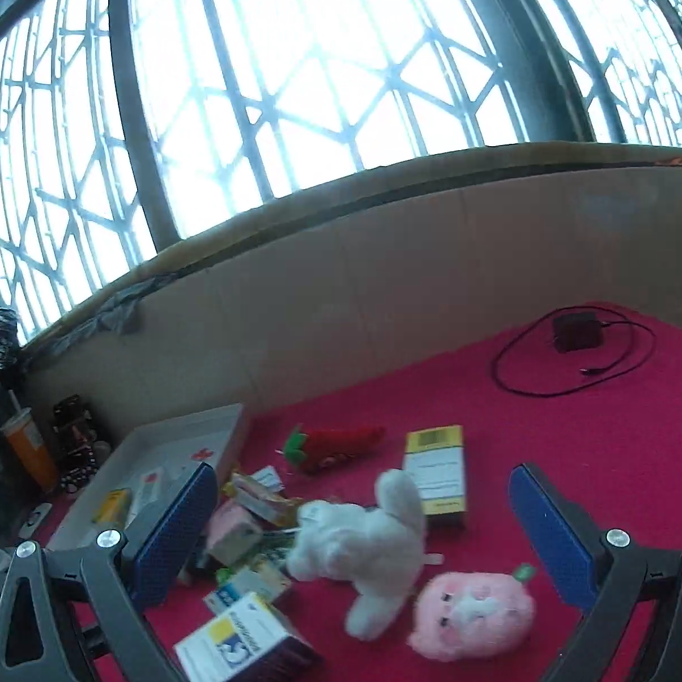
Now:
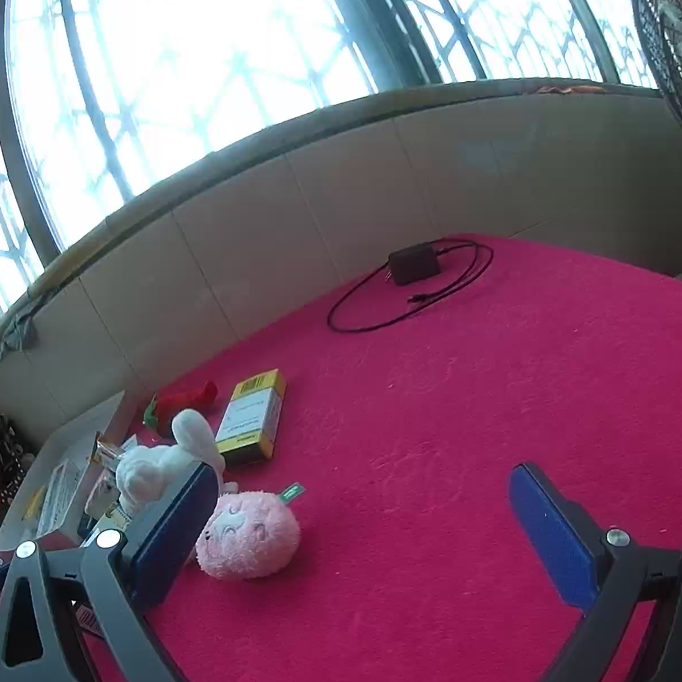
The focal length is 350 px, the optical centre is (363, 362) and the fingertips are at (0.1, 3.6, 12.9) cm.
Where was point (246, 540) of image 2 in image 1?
[499, 627]
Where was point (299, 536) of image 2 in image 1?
[533, 621]
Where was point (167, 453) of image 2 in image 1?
[370, 519]
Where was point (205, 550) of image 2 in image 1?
[440, 635]
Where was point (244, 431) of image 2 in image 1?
[444, 496]
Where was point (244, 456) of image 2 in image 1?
[440, 523]
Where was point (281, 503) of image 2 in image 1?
[522, 587]
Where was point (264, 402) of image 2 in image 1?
[456, 463]
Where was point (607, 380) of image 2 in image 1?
out of view
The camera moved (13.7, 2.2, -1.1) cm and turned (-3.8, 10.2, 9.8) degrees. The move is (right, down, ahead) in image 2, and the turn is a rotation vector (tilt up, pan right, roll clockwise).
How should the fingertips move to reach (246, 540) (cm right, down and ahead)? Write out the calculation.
Match in image 1: (499, 627)
Lens distortion: too large to triangulate
Estimated depth ≈ 17.2 cm
Right of the camera ≈ -6.6 cm
Down from the camera ≈ 10.1 cm
Offset = (right, down, depth) − fingertips = (-6.6, 10.1, 17.2) − (0.1, 3.6, 12.9) = (-6.7, 6.5, 4.3) cm
Between the fingers? no
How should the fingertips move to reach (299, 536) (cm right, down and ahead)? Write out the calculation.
Match in image 1: (533, 621)
Lens distortion: too large to triangulate
Estimated depth ≈ 19.1 cm
Right of the camera ≈ -3.8 cm
Down from the camera ≈ 10.5 cm
Offset = (right, down, depth) − fingertips = (-3.8, 10.5, 19.1) − (0.1, 3.6, 12.9) = (-3.9, 6.9, 6.2) cm
Between the fingers? no
